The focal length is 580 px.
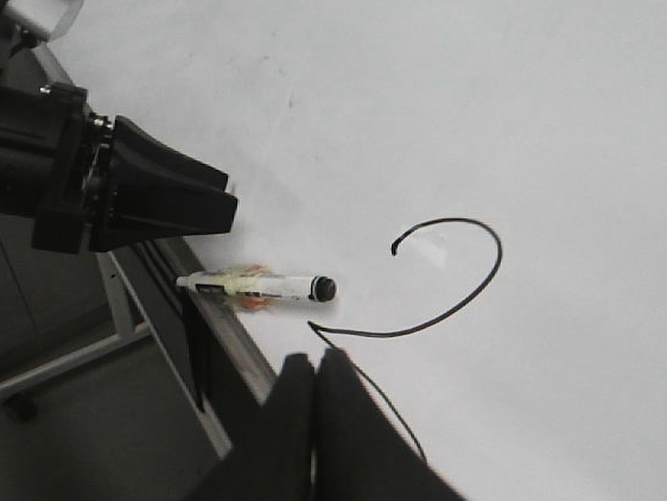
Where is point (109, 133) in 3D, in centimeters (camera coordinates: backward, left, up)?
(-28.8, 11.2, 5.8)

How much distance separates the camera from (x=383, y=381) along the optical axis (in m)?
0.314

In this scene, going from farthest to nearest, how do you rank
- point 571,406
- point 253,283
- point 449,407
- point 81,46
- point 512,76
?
point 81,46, point 253,283, point 512,76, point 449,407, point 571,406

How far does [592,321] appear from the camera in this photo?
26.3cm

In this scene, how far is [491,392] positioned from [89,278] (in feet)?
3.605

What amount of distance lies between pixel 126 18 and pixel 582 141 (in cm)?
47.2

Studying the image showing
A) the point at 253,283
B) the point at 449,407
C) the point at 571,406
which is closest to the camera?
the point at 571,406

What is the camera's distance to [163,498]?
3.652ft

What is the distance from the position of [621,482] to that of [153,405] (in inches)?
44.81

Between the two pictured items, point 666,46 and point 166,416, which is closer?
point 666,46

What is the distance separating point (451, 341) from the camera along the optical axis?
299 millimetres

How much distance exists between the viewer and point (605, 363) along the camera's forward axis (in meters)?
0.256

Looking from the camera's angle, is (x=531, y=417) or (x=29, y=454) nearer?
(x=531, y=417)

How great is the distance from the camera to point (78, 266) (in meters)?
1.180

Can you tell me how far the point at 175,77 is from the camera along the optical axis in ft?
1.650

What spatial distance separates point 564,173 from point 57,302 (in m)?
1.173

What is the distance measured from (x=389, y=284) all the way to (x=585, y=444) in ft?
0.405

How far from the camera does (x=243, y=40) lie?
46.2 centimetres

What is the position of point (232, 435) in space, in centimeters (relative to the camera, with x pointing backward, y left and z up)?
(-70.8, 12.3, -22.3)

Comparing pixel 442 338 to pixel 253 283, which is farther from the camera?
pixel 253 283

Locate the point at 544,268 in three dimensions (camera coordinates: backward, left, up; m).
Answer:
(-0.281, -0.101, -0.009)

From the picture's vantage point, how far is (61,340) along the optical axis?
1.290 metres

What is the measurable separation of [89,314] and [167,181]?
3.617 ft
